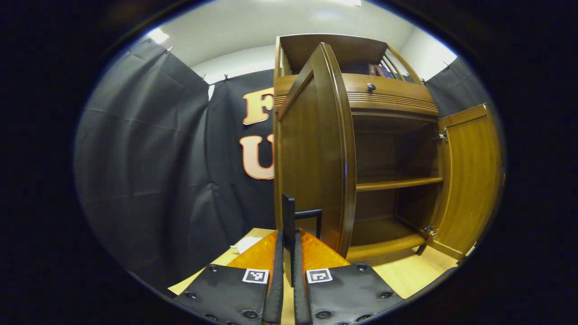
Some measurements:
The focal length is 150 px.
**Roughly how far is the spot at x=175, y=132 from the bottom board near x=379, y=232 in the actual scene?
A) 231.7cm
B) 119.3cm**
B

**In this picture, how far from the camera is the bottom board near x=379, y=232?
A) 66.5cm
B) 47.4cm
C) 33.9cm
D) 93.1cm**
B

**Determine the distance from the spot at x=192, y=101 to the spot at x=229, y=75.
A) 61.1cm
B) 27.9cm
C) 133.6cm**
A

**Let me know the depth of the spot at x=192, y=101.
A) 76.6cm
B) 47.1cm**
A

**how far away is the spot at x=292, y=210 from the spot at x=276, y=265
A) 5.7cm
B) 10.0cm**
A

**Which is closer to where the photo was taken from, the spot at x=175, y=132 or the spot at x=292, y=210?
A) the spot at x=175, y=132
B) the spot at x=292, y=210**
B

